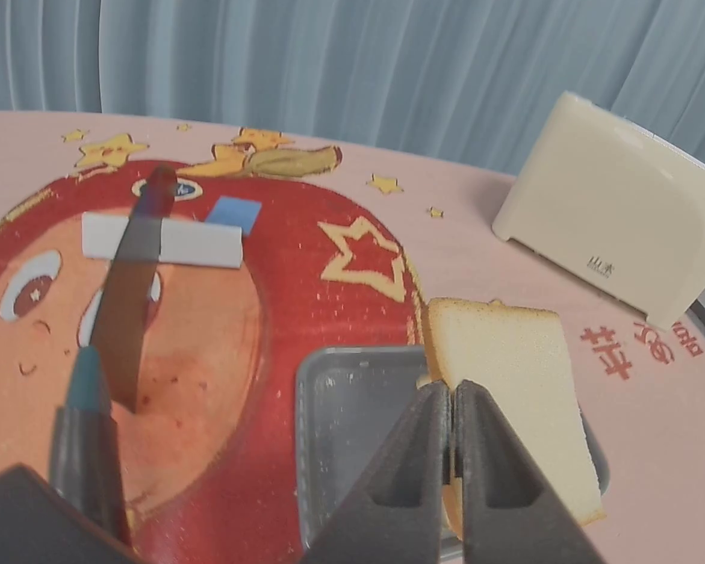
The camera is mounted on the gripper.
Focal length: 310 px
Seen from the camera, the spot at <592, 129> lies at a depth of 0.19 meters.
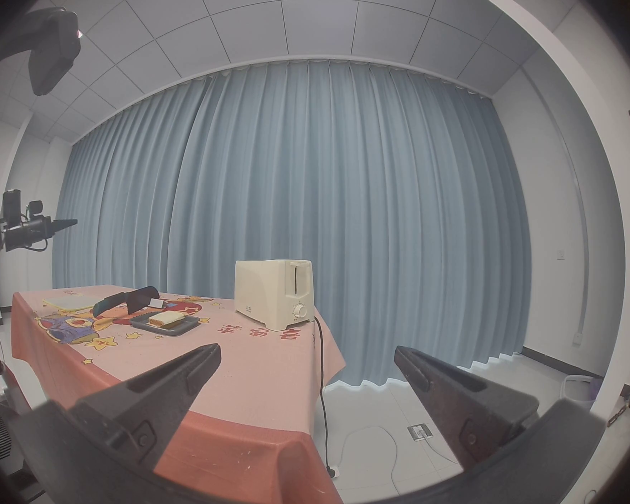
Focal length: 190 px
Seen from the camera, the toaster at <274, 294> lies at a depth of 0.40 meters.
